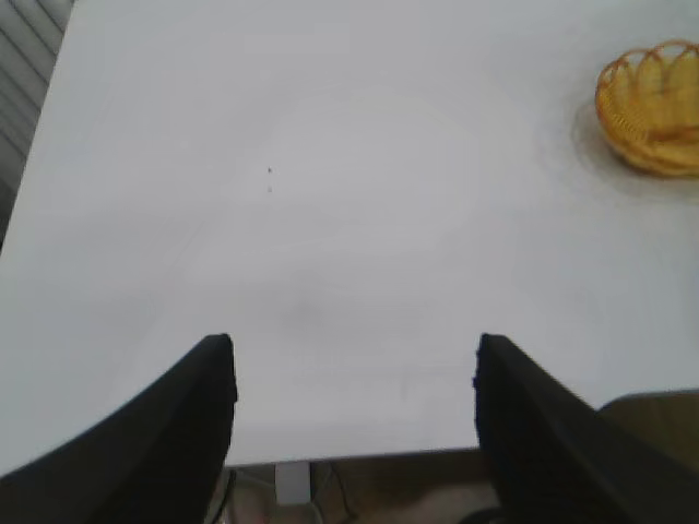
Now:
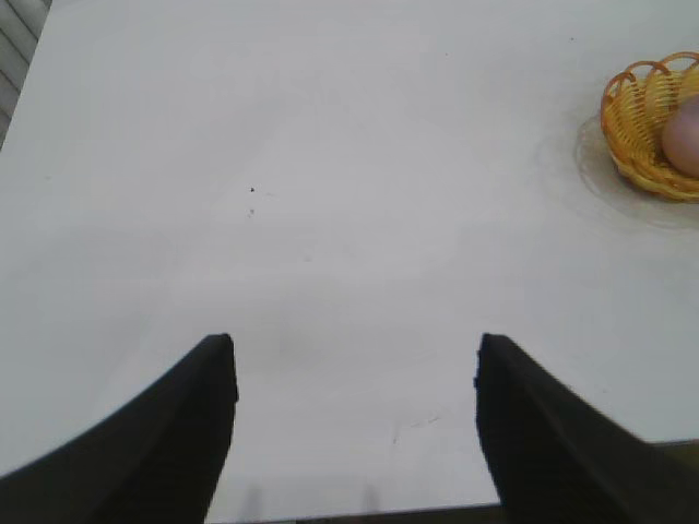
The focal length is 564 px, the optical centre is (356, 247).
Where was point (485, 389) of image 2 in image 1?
on the gripper
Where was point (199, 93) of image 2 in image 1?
[217, 82]
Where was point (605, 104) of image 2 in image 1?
[600, 89]
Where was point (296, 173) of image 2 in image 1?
[310, 156]
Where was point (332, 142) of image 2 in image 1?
[343, 127]
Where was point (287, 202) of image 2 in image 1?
[302, 183]
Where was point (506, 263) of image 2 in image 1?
[507, 238]
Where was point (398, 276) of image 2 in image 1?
[406, 251]
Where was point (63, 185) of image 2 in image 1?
[94, 169]
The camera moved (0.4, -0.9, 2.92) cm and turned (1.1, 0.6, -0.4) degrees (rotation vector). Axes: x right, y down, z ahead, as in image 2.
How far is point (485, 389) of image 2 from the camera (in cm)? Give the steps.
Match in image 1: it moves with the camera, so can't triangulate
Depth by eye ≈ 11.5 cm
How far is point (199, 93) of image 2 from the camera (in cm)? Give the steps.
Match in image 1: (217, 82)
Lens distortion: small
With the camera's turn undone = (217, 82) rotated by (-1.1, -0.6, 0.4) degrees = (213, 92)
Disparity in x = 213 − 199 = 14 px
Pixels from centre = 213 − 356 = -143 px
Depth = (focal length × move right − pixels from centre × move ahead) / disparity = (564 × 0.4 − (-143) × 2.92) / 14 = (225.6 − (-417.56)) / 14 = 643.16 / 14 = 45.9 cm
